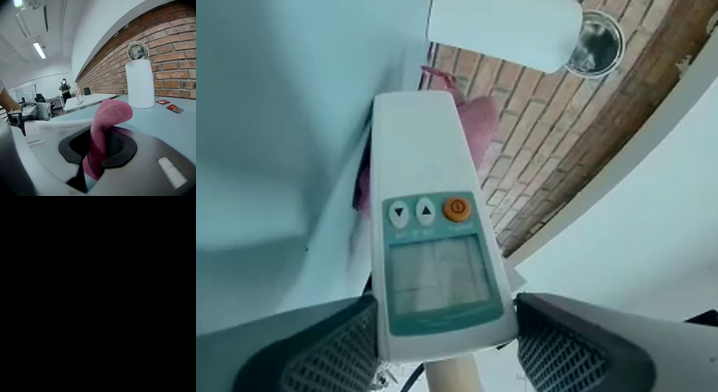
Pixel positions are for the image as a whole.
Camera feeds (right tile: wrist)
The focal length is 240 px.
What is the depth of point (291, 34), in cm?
6.3
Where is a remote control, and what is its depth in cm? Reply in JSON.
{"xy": [433, 242], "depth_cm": 10.0}
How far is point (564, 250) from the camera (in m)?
1.051
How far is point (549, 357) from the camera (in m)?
0.067
